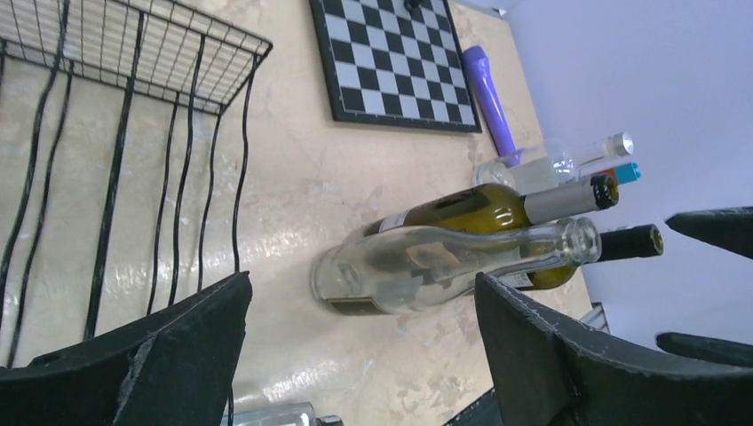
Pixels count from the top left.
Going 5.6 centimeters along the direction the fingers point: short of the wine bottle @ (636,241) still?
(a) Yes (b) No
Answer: a
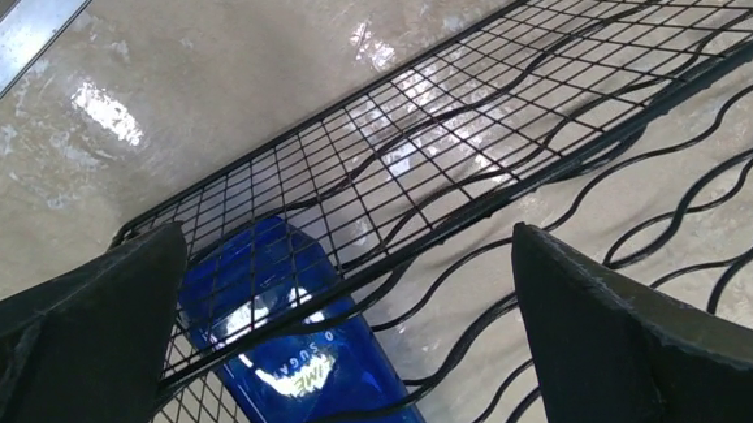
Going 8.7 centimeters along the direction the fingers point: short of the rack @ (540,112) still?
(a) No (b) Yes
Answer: b
